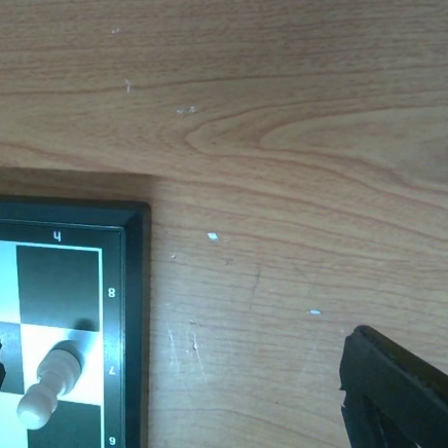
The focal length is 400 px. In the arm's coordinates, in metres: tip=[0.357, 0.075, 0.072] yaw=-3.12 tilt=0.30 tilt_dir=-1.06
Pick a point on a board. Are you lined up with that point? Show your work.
Board: at (56, 268)
Where the gripper would land: (197, 260)
Offset right in the picture ≈ -0.051 m
Offset up in the picture ≈ 0.000 m
Picture right, in the arm's axes = (cos(yaw), sin(yaw)) = (cos(-3.12), sin(-3.12)) = (-1.000, -0.022)
Picture up, in the arm's axes = (-sin(yaw), cos(yaw)) = (0.022, -1.000)
Move = offset right × picture right + offset up × picture up = -0.051 × (-1.000, -0.022) + 0.000 × (0.022, -1.000) = (0.051, 0.001) m
Target = tip + move = (0.357, 0.075) + (0.051, 0.001) = (0.408, 0.076) m
Distance to move = √(0.051² + 0.001²) = 0.051 m
Lined up (within 0.02 m)? 0.051 ≥ 0.02, so no
